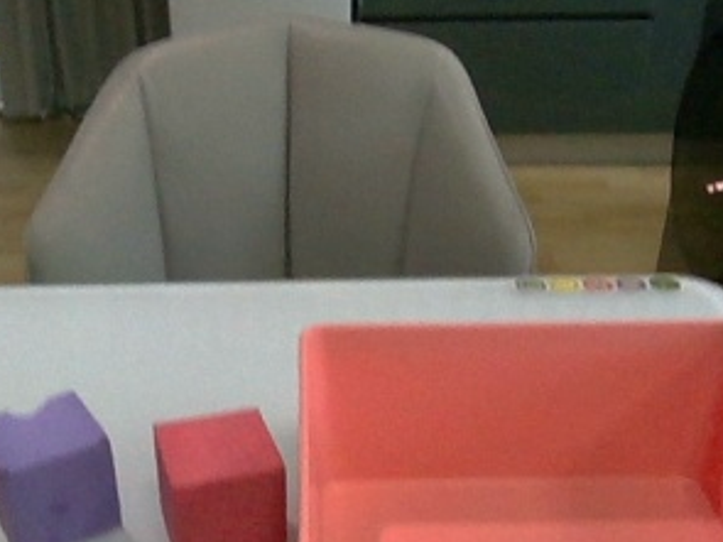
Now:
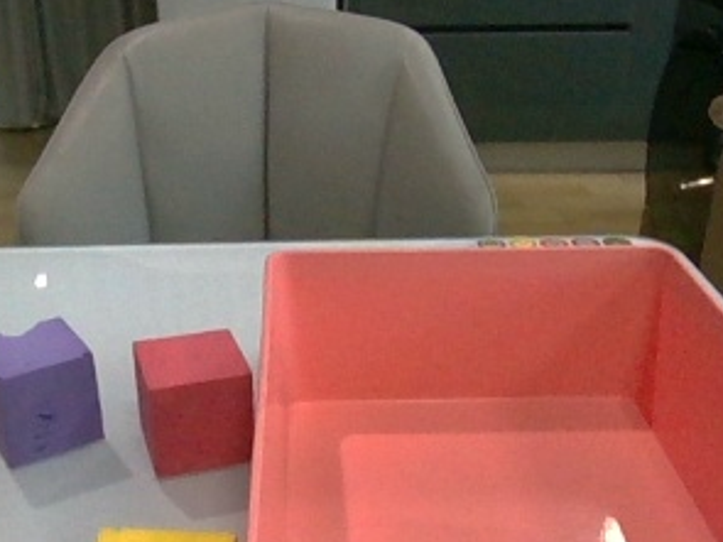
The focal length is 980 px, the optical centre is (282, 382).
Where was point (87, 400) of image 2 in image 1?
[103, 488]
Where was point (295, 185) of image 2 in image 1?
[318, 212]
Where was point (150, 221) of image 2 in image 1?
[166, 251]
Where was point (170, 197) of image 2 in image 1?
[186, 224]
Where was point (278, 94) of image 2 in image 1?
[301, 114]
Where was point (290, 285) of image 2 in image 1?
[326, 361]
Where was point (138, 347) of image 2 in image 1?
[159, 430]
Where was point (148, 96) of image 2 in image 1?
[164, 117]
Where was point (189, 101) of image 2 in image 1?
[208, 122]
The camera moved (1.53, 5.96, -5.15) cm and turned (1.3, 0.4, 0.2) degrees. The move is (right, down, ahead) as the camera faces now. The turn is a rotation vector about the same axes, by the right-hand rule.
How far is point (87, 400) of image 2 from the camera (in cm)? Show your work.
In image 1: (103, 488)
Lens distortion: small
With the camera's turn undone = (103, 488) rotated by (-1.3, -0.4, -0.2) degrees = (96, 511)
Disparity in y = 511 - 400 = 111 px
Pixels from centre = 511 - 382 = 129 px
Depth = (focal length * move down - pixels from centre * move ahead) / disparity = (980 * 5.96 - 129 * (-5.15)) / 111 = (5840.8 - (-664.35)) / 111 = 6505.15 / 111 = 58.6 cm
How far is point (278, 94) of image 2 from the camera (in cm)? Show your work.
In image 1: (301, 114)
Lens distortion: small
With the camera's turn undone = (301, 114) rotated by (-1.3, -0.4, -0.2) degrees = (293, 138)
Disparity in y = 138 - 94 = 44 px
Pixels from centre = 138 - 382 = -244 px
Depth = (focal length * move down - pixels from centre * move ahead) / disparity = (980 * 5.96 - (-244) * (-5.15)) / 44 = (5840.8 - 1256.6) / 44 = 4584.2 / 44 = 104.2 cm
